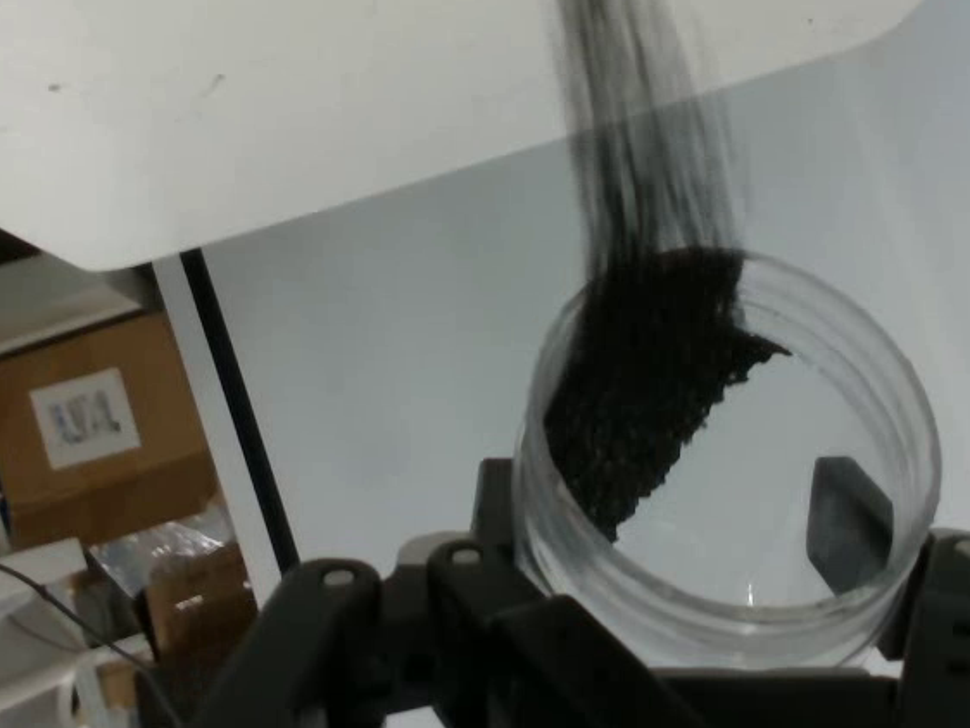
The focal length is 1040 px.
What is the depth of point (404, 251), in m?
1.03
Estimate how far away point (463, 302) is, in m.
1.03
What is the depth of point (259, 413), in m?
1.03
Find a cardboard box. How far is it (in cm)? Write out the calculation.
Position in the image: (81, 421)
Edge pixels: (65, 340), (122, 534)
Apparent span = sqrt((122 - 65)**2 + (534 - 340)**2) = 202 px
Actual span ~ 23.0 cm
Distance = focal length * actual span / apparent span = 1040 * 23.0 / 202 = 118.4 cm
